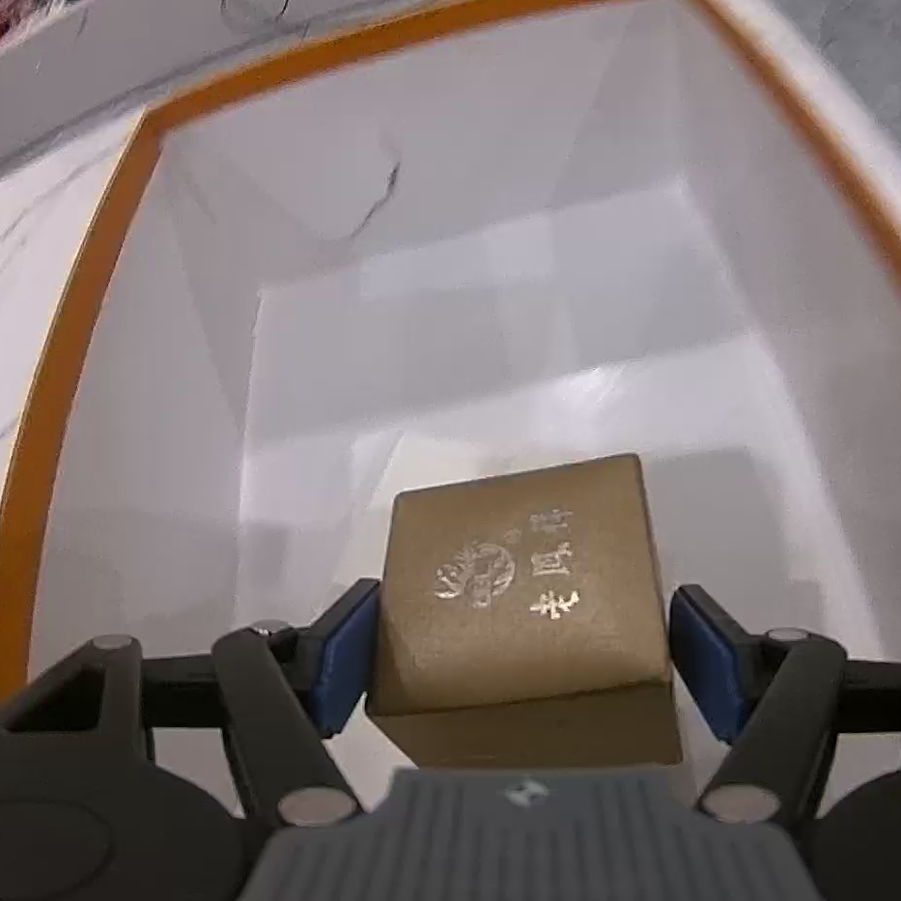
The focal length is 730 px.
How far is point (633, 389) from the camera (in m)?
0.253
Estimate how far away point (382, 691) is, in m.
0.114
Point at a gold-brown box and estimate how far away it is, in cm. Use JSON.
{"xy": [523, 614], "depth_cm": 11.7}
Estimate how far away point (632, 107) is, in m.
0.272
